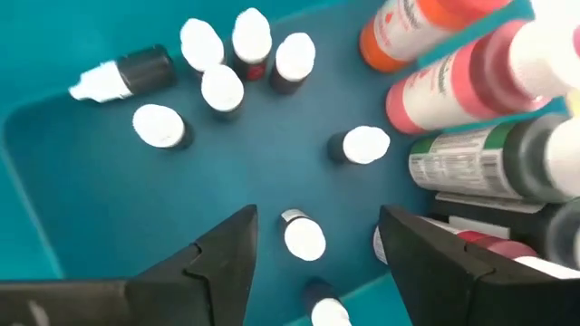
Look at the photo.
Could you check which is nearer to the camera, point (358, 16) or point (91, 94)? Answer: Point (91, 94).
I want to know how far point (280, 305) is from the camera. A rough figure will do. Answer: About 175 millimetres.
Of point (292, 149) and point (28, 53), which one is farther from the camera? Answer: Point (292, 149).
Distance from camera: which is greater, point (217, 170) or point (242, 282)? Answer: Point (217, 170).
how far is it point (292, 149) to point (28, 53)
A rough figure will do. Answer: About 128 millimetres.
